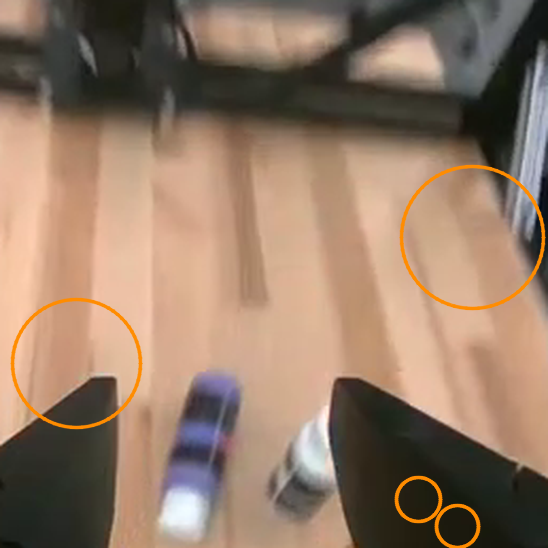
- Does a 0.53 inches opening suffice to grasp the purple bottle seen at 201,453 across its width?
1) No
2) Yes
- 1
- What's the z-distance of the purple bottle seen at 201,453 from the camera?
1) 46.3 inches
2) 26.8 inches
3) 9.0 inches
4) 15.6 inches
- 4
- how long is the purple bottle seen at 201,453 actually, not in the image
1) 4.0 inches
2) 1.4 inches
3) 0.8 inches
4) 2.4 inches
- 1
